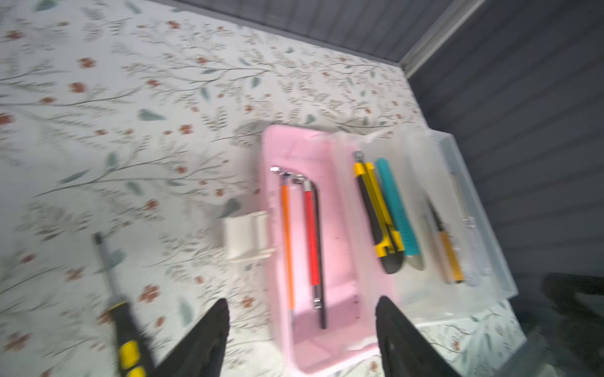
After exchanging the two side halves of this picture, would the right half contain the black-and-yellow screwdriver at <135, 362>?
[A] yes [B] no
[A]

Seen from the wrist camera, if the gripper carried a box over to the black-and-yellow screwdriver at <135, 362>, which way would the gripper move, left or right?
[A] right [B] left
[B]

